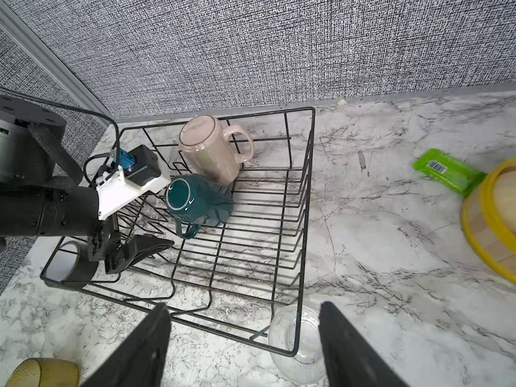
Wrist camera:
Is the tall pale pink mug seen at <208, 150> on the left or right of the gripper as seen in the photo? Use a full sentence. To line up with the tall pale pink mug seen at <208, 150>, the gripper must shift left.
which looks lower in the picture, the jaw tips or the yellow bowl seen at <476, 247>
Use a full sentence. In the picture, the jaw tips appear lower than the yellow bowl seen at <476, 247>.
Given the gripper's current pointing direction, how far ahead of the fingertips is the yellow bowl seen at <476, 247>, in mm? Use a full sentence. Only counting the approach direction, the yellow bowl seen at <476, 247> is forward of the fingertip plane by 178 mm.
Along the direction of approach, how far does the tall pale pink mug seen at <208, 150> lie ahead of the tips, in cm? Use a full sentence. Projected onto the approach axis, the distance from the fingertips to the tall pale pink mug seen at <208, 150> comes to 31.9 cm.
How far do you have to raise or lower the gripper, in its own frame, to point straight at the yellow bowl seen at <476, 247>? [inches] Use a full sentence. In the gripper frame, the vertical correction needed to align with the yellow bowl seen at <476, 247> is 4.3 in down.
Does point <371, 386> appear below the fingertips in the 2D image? Yes.
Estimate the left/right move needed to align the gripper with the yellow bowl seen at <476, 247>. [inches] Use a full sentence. The side-to-side move that centers the gripper on the yellow bowl seen at <476, 247> is 12.4 in to the right.
